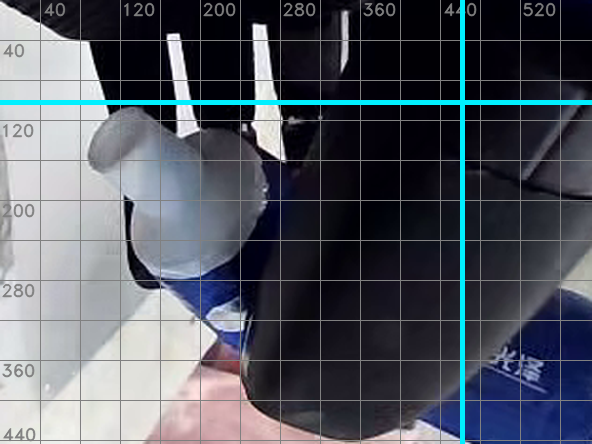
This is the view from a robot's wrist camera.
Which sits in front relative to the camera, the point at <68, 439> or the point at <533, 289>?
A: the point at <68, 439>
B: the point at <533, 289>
B

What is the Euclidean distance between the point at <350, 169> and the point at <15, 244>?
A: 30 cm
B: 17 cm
A

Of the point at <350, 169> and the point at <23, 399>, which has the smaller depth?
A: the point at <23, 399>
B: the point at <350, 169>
B

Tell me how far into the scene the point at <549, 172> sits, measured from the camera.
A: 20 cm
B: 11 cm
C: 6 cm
C

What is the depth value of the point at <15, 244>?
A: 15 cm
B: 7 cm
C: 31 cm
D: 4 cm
C

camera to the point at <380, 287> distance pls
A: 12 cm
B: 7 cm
B

